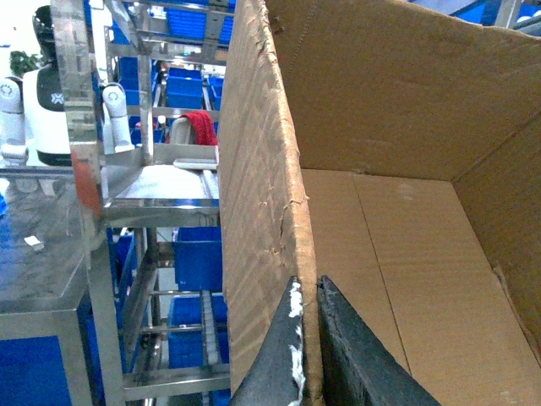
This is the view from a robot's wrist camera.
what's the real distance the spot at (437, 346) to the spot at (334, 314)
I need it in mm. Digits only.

283

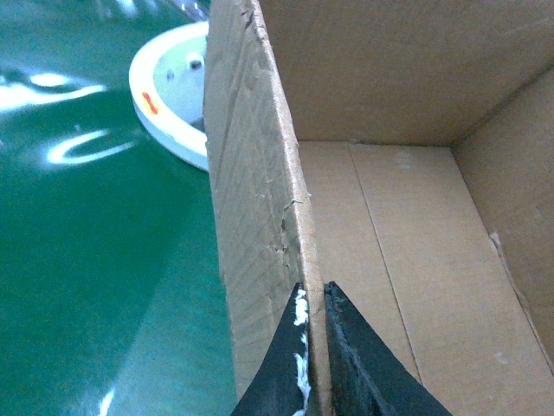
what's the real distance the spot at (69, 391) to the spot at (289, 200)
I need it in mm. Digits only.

400

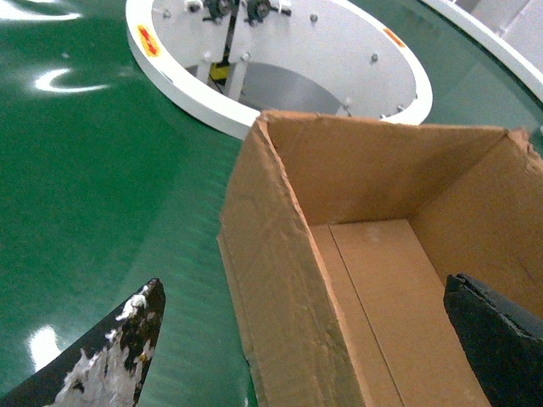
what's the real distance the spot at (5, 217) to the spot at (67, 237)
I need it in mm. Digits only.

64

